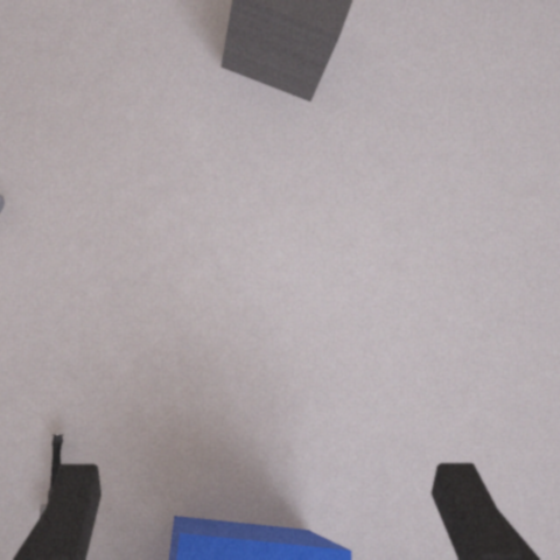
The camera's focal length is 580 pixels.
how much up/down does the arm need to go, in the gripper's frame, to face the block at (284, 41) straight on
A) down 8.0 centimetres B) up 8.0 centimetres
B) up 8.0 centimetres

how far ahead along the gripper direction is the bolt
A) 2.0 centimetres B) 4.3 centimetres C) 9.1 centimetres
B) 4.3 centimetres

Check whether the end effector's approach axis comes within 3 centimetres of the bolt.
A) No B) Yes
A) No

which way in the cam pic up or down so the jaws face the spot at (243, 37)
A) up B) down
A) up

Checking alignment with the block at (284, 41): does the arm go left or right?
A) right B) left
A) right

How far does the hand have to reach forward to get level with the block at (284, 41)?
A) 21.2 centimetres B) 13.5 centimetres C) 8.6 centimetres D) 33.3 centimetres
B) 13.5 centimetres

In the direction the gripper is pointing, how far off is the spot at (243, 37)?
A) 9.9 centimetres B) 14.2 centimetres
B) 14.2 centimetres

